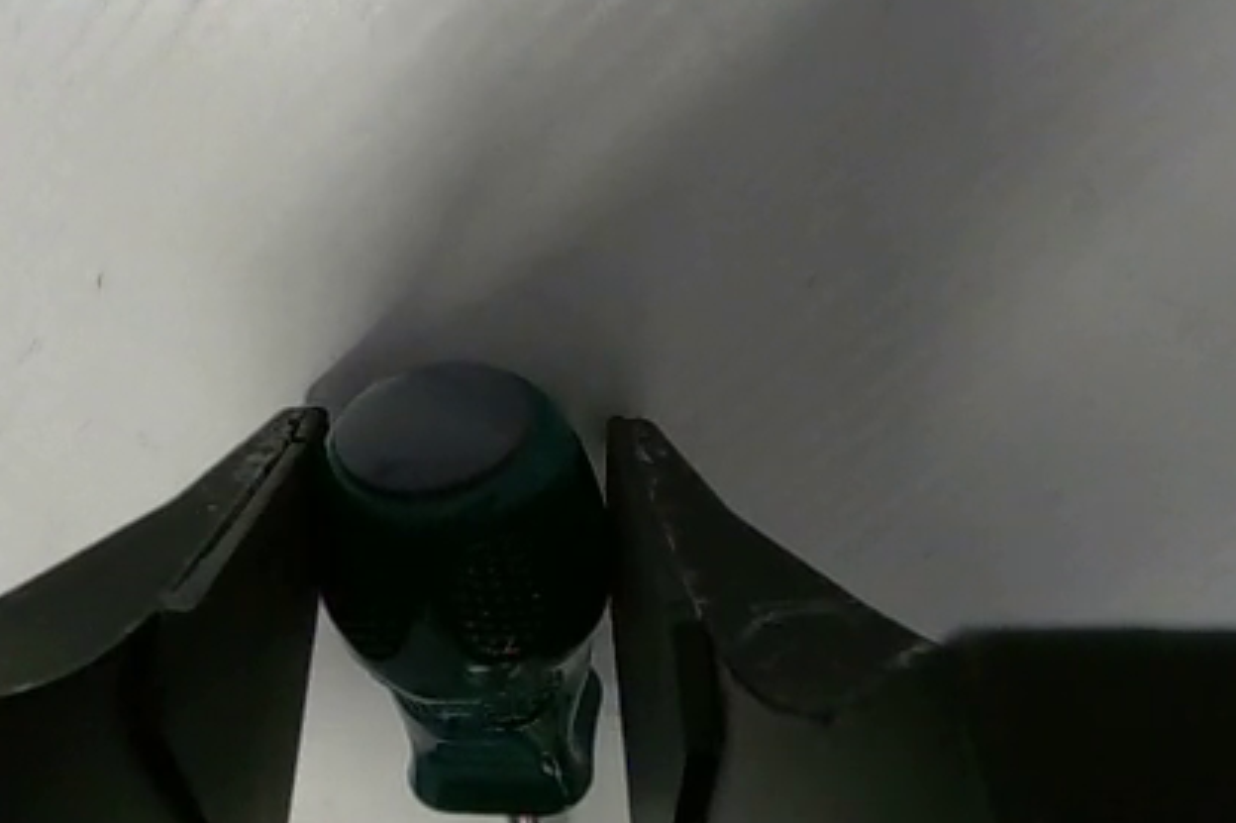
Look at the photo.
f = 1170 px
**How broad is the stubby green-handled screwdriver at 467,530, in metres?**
The stubby green-handled screwdriver at 467,530: about 0.028 metres.

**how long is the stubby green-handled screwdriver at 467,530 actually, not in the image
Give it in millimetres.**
Maybe 56 millimetres.

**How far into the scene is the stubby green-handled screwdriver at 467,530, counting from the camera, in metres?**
Maybe 0.123 metres.

